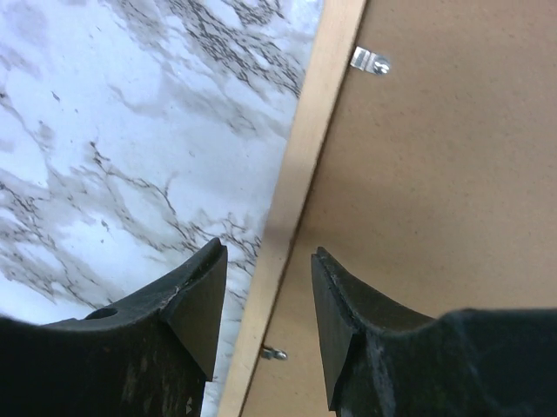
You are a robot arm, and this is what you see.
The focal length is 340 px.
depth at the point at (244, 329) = 20.4 centimetres
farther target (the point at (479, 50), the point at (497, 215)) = The point at (497, 215)
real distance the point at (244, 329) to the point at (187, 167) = 10.1 centimetres
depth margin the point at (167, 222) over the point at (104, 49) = 3.3 centimetres
